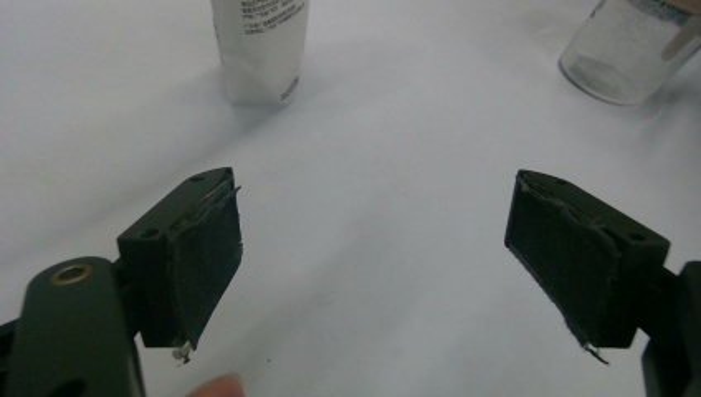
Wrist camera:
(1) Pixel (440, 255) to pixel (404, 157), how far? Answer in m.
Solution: Approximately 0.065 metres.
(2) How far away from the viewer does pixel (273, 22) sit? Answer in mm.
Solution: Approximately 175 millimetres.
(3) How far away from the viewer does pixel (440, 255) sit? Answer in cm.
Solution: Approximately 17.9 centimetres.
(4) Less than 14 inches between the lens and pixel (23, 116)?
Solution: Yes.
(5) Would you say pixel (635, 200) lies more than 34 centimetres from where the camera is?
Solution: No.
